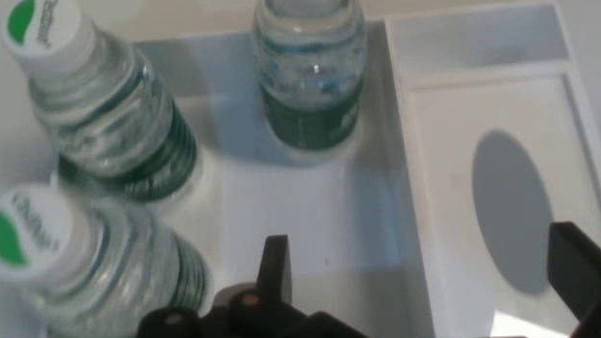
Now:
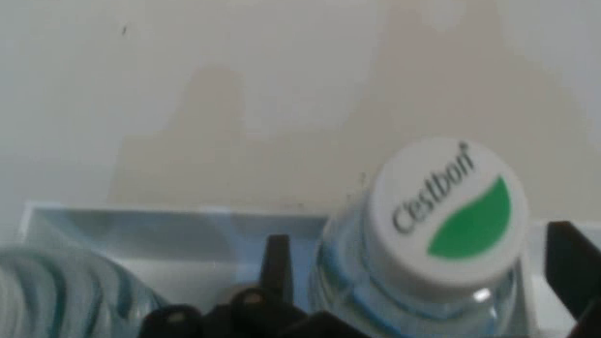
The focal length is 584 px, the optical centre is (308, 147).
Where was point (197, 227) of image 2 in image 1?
[177, 57]
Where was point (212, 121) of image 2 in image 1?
[176, 3]
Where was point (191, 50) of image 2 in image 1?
out of view
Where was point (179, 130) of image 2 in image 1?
[152, 12]
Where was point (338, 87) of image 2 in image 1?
out of view
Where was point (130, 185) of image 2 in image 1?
hidden
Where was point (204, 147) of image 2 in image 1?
[173, 22]
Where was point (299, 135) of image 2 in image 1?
[243, 4]
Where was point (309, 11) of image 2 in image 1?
out of view
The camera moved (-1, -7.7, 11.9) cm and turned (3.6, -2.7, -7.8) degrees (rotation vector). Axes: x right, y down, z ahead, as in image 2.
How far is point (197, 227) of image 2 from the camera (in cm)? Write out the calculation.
In image 1: (177, 57)
Lens distortion: small
With the camera's turn undone = (177, 57) rotated by (-3.6, 2.7, 7.8) degrees = (217, 80)
Shift in y = 80 - 227 = -147 px
Pixels from centre = 80 - 147 = -67 px
Depth = (focal length * move down - pixels from centre * move ahead) / shift = (584 * (-7.7) - (-67) * 11.9) / (-147) = (-4496.8 - (-797.3)) / (-147) = -3699.5 / (-147) = 25.2 cm
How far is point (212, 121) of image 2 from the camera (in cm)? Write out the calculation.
In image 1: (176, 3)
Lens distortion: small
With the camera's turn undone = (176, 3) rotated by (-3.6, 2.7, 7.8) degrees = (224, 28)
Shift in y = 28 - 121 = -93 px
Pixels from centre = 28 - 147 = -119 px
Depth = (focal length * move down - pixels from centre * move ahead) / shift = (584 * (-7.7) - (-119) * 11.9) / (-93) = (-4496.8 - (-1416.1)) / (-93) = -3080.7 / (-93) = 33.1 cm
